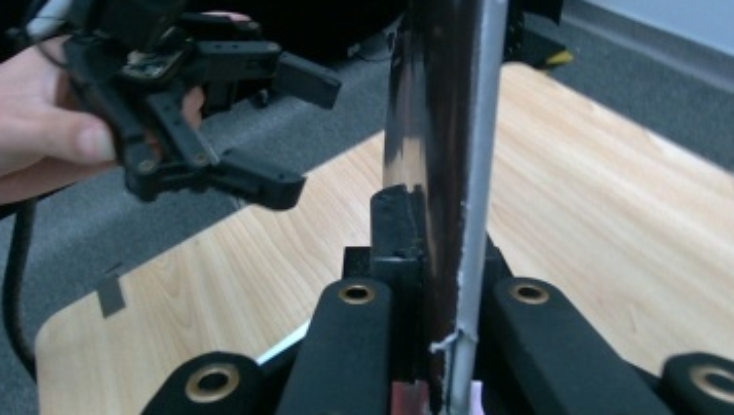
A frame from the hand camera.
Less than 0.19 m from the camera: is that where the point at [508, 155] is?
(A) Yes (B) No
(B) No
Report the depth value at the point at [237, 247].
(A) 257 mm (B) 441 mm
(B) 441 mm
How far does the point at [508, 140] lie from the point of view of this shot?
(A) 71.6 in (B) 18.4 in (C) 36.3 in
(B) 18.4 in
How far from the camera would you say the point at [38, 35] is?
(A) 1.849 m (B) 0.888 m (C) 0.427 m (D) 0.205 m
(D) 0.205 m
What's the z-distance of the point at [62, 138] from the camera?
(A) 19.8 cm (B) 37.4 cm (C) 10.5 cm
(A) 19.8 cm
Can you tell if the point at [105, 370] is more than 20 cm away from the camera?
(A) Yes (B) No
(A) Yes
